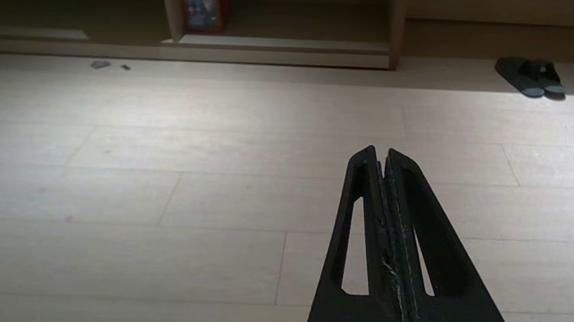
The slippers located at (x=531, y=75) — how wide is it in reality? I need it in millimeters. ~222 millimeters
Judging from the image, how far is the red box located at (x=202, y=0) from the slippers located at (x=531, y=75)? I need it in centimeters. ~124.7 centimeters
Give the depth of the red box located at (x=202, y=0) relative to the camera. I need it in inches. ~62.0 inches
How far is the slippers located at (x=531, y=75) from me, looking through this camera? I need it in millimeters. ~1605 millimeters
